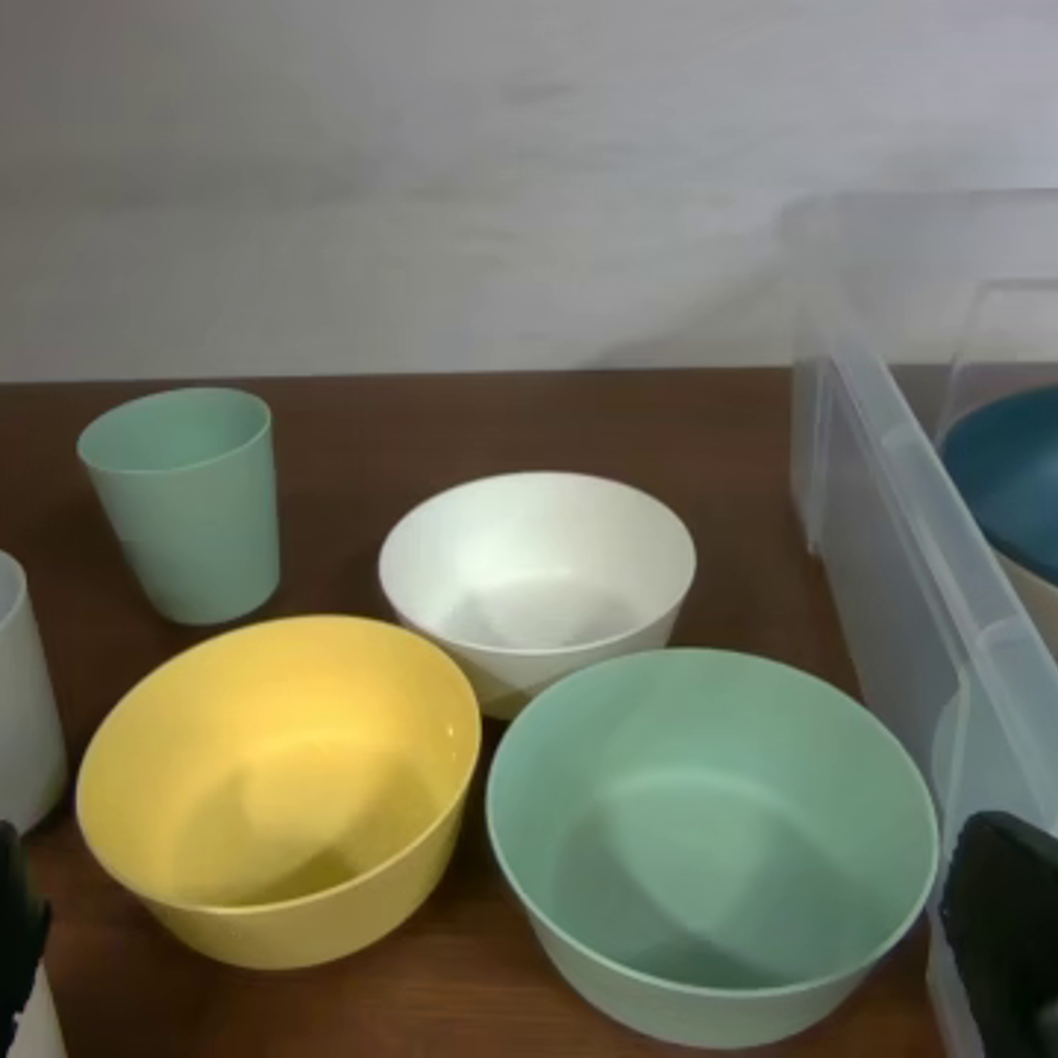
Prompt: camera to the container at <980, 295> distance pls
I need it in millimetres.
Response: roughly 433mm

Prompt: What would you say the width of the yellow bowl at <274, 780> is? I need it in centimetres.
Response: roughly 10.5cm

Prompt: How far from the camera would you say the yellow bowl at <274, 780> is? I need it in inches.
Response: roughly 12.2in

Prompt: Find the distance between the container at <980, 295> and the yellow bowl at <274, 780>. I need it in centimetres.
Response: roughly 36.8cm

